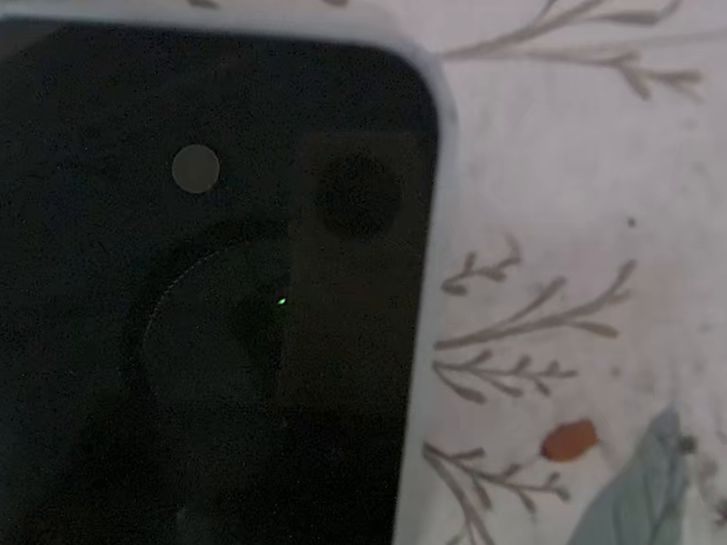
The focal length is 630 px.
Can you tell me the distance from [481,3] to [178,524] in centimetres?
8.6

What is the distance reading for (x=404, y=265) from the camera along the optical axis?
0.304 ft

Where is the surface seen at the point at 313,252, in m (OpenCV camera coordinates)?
(-0.008, -0.003, 0.091)

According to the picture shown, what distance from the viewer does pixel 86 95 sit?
0.086m

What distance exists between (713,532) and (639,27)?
7.1 centimetres

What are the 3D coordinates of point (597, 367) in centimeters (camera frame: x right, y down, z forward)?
(3.5, 1.3, 9.9)

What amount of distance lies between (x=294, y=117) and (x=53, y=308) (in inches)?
1.77

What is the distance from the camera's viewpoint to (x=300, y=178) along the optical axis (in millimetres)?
90

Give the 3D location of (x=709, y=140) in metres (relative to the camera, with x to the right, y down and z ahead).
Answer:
(0.048, -0.017, 0.096)

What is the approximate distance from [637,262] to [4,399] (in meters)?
0.098

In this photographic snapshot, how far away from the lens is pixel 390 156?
91mm

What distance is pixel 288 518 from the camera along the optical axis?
0.313 ft

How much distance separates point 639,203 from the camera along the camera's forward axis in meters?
0.097

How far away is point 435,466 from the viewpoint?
0.330 ft

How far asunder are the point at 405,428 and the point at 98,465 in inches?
1.89

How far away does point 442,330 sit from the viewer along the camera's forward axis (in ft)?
0.322

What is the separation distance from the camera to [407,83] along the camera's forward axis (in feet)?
0.296

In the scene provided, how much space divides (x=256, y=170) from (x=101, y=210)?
24mm
